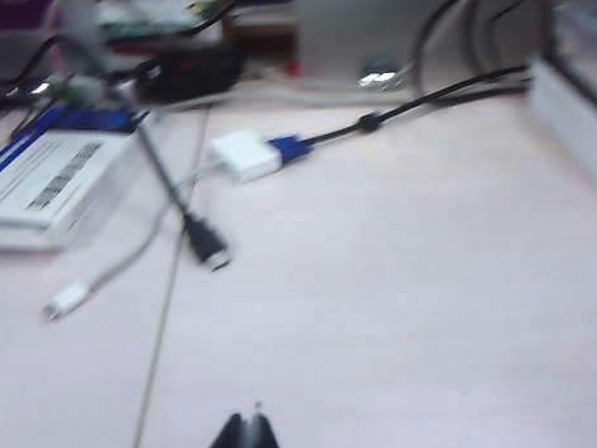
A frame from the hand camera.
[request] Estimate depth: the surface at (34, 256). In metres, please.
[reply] roughly 0.393 metres
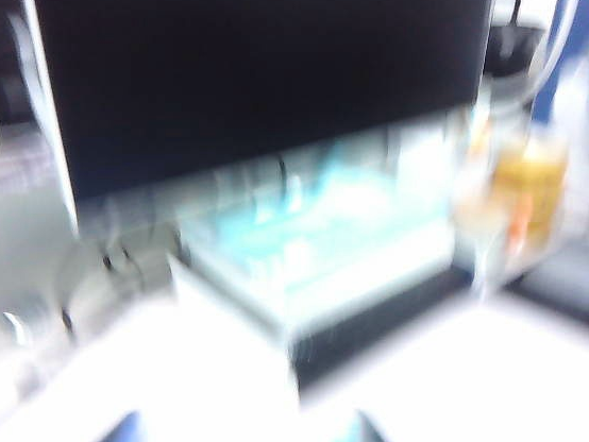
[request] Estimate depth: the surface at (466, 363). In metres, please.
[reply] roughly 0.456 metres
